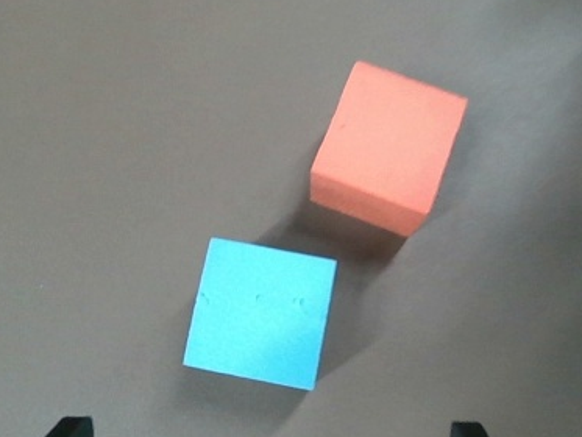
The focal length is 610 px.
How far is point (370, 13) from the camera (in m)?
0.375
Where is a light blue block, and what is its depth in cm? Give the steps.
Position in the image: (262, 303)
Edges: (248, 378), (274, 248)
Apparent size = sqrt((274 - 248)^2 + (378 - 248)^2) = 133 px
Physical size: about 6.0 cm
Distance from the camera = focal length * physical size / apparent size = 610 * 6.0 / 133 = 27.5 cm
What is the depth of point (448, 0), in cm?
37.7
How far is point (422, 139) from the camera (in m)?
0.294
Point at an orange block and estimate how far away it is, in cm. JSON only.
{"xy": [379, 163], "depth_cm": 29.1}
